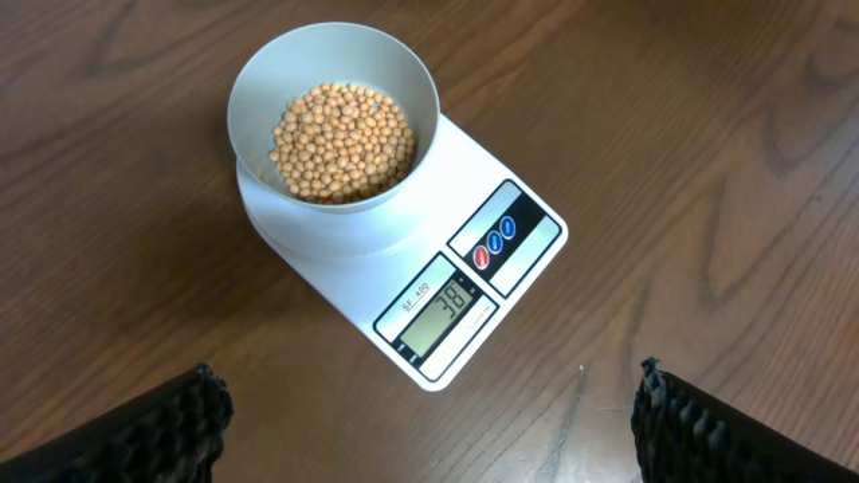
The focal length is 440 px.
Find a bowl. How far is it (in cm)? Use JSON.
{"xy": [329, 52], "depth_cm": 28.0}
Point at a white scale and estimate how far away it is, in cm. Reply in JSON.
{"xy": [424, 263], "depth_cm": 29.1}
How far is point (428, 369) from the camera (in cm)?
27.8
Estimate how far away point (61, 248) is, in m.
0.298
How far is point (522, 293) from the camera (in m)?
0.298
